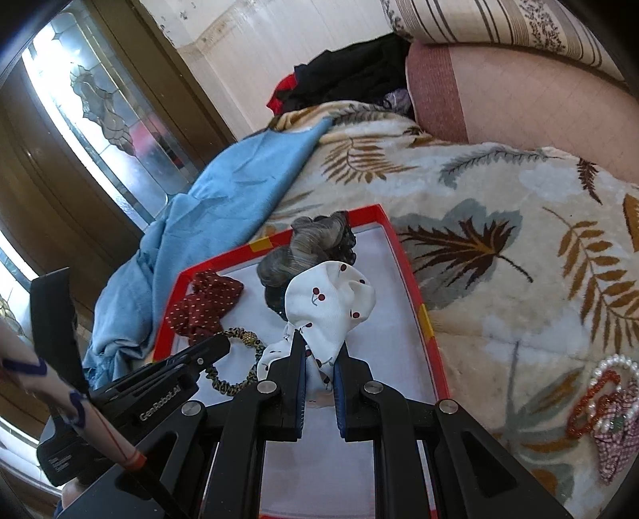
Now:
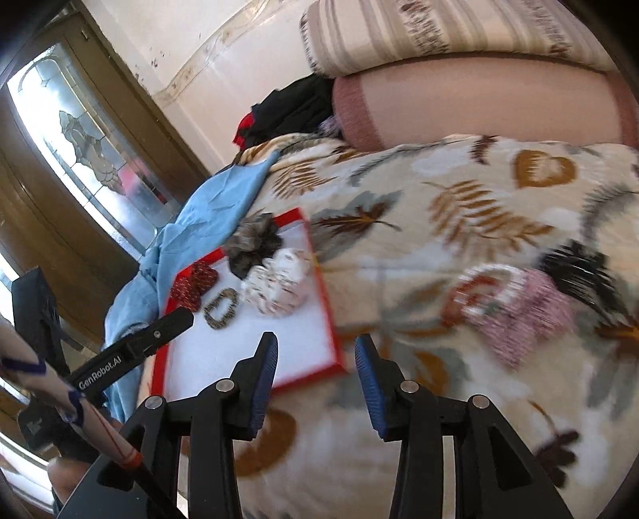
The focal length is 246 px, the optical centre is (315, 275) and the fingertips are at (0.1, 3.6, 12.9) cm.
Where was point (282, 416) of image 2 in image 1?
out of view
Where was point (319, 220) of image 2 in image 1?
[406, 230]
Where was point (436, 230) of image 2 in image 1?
[570, 290]
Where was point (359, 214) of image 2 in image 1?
[468, 236]
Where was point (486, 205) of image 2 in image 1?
[612, 264]
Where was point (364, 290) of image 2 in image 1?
[490, 374]
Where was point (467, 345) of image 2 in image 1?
[581, 461]
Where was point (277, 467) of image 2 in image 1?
out of view
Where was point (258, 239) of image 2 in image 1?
[323, 256]
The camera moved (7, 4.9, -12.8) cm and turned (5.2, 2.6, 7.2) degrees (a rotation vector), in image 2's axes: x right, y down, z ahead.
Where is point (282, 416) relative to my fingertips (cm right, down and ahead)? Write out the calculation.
Same point in image 1: out of view, so can't triangulate
Depth by eye ≈ 19.6 cm
Right of the camera ≈ -3.0 cm
Down from the camera ≈ 12.8 cm
Offset = (right, down, depth) − fingertips = (-3.0, 12.8, 19.6) − (0.1, 3.6, 12.9) = (-3.1, 9.2, 6.7) cm
Would the fingertips close on that exact spot? no
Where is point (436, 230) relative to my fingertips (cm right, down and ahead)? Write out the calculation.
Same point in image 1: (570, 290)
Lens distortion: too large to triangulate
Depth by eye ≈ 25.7 cm
Right of the camera ≈ 14.0 cm
Down from the camera ≈ -5.3 cm
Offset = (right, down, depth) − fingertips = (14.0, -5.3, 25.7) − (0.1, 3.6, 12.9) = (13.9, -8.9, 12.8) cm
Would the fingertips close on that exact spot? no
